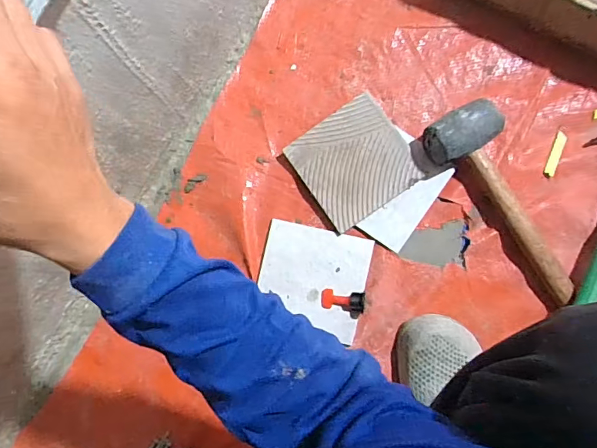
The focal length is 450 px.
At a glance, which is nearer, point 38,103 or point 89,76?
point 38,103

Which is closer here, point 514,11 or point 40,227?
point 40,227

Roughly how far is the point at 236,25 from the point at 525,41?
16.26 inches

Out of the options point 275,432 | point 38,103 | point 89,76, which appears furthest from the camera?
point 89,76

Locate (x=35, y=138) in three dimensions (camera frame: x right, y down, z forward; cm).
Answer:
(-11.7, -3.8, 19.8)

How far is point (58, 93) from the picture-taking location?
21.5 centimetres

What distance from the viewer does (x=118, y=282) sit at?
23.3 centimetres

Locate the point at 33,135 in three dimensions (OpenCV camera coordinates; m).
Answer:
(-0.117, -0.039, 0.197)

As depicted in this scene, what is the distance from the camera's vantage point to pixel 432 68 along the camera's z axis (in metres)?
0.645

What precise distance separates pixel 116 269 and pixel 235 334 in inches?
3.23

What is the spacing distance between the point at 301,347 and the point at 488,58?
541 mm

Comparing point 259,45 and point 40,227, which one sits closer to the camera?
point 40,227

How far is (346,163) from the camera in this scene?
630 millimetres

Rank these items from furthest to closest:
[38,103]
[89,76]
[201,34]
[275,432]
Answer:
[201,34], [89,76], [275,432], [38,103]

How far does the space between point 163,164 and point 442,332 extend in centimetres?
45.9

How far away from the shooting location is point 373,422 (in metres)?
0.280

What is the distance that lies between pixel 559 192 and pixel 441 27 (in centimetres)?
28.9

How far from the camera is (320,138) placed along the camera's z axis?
0.634 metres

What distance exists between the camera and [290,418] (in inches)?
11.71

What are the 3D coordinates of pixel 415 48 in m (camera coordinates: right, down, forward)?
(0.170, -0.255, 0.650)

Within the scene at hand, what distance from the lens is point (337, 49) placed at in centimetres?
66.2

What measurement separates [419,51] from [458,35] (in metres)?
0.059

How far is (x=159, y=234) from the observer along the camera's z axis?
0.824 feet
